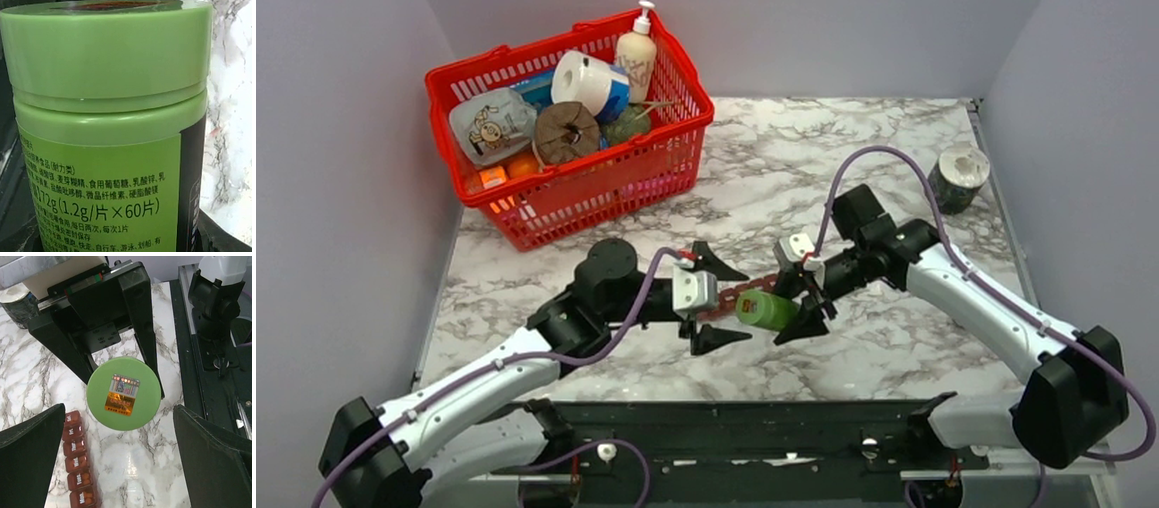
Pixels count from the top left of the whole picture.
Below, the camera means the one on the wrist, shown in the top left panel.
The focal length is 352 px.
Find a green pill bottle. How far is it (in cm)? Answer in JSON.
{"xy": [109, 174], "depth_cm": 7.6}
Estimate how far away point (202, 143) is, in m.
0.088
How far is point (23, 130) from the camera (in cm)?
8.2
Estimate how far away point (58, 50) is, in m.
0.065
